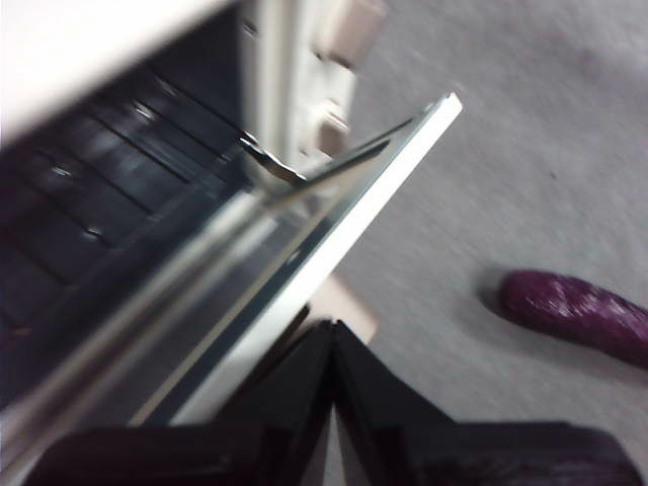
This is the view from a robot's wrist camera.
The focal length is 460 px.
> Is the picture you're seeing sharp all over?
No, parts of it are blurry, especially the areas close to the camera.
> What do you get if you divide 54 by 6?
You get nine.
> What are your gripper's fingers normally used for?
They are used for grasping and holding objects.
> The door at (x=334, y=233) nearer to the lens than pixel (x=82, y=339)?
yep
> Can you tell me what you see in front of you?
I see an open door with a pale edge on a unit with a dark interior, a shiny purple elongated object on a grey surface, and my dark gripper at the bottom.
> How far off is pixel (x=353, y=311) from whoever took this picture in cm?
24.4 cm
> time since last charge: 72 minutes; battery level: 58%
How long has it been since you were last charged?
It has been 72 minutes since my last charge.
